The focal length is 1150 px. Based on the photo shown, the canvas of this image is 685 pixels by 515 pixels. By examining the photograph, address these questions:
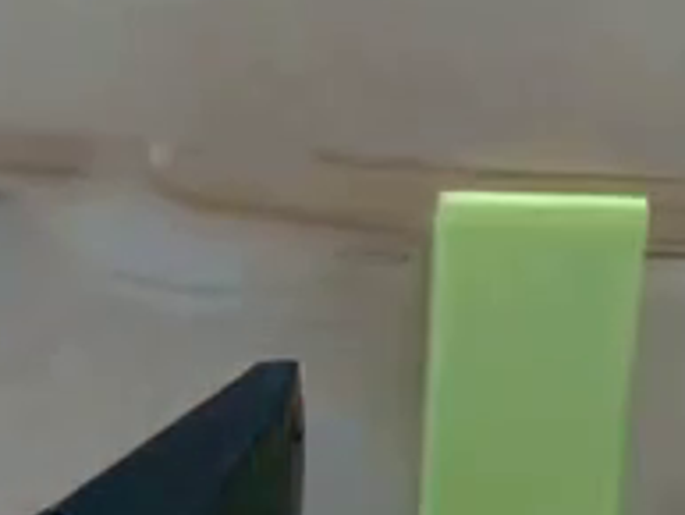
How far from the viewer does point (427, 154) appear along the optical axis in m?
0.118

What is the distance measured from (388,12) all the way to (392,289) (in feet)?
0.095

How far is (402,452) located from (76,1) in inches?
2.30

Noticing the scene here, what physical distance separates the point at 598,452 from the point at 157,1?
6.3 cm

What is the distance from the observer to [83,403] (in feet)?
0.417

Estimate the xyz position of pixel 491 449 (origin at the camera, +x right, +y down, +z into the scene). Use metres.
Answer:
(0.016, 0.020, 0.118)

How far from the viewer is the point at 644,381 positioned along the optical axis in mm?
125

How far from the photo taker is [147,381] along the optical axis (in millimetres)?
126

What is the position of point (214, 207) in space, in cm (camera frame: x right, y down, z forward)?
(-1.3, -0.5, 12.0)

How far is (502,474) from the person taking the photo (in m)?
0.119

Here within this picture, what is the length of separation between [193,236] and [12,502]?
0.037 meters

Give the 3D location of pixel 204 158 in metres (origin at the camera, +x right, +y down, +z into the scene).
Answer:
(-0.014, -0.010, 0.119)

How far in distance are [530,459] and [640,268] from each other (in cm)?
2.3

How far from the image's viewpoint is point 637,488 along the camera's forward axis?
5.07 inches

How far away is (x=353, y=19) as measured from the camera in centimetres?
11.4

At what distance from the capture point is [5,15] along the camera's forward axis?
11.5 centimetres

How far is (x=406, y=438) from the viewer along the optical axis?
12.7 centimetres
